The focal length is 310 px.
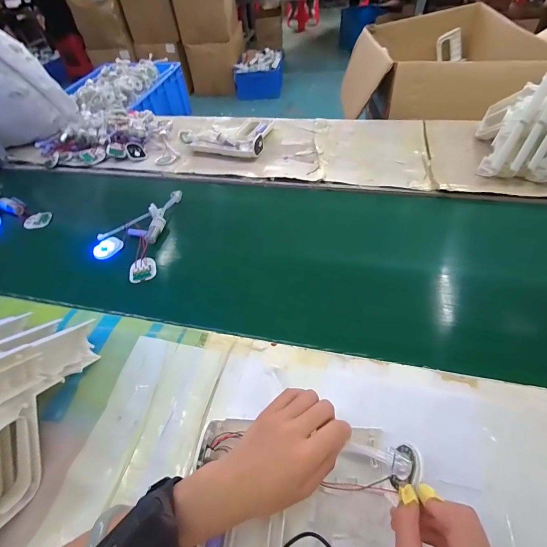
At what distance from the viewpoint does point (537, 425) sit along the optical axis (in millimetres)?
366

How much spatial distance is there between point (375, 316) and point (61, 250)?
4.119ft

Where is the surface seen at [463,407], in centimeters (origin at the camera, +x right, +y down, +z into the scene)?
(23.7, 16.6, 38.1)

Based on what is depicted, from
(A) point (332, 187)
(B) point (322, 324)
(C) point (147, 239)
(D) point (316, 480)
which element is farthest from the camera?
(B) point (322, 324)

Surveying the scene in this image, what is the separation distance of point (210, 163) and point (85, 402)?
63.9 cm

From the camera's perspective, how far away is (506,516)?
1.047ft

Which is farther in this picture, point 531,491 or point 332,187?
point 332,187

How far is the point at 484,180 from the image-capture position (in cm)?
69.4

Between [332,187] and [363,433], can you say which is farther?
[332,187]

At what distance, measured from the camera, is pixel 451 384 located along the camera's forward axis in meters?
0.40

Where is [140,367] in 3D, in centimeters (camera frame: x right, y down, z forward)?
(-19.8, 14.0, 45.6)

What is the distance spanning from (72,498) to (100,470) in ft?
0.13

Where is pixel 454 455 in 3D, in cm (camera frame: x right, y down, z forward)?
(21.1, 21.2, 35.6)

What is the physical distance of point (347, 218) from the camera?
743 mm

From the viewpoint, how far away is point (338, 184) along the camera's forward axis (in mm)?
717

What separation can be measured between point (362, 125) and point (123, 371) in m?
0.88

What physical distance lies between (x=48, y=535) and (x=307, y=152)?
0.86 metres

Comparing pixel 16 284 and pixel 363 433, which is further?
pixel 16 284

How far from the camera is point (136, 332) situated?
1.618ft

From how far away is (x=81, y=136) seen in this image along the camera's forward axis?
870mm

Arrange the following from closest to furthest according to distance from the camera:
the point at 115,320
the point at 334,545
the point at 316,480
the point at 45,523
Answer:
the point at 316,480
the point at 334,545
the point at 45,523
the point at 115,320

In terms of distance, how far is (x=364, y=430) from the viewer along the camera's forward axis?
36.1cm

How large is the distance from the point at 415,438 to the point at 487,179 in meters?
0.61
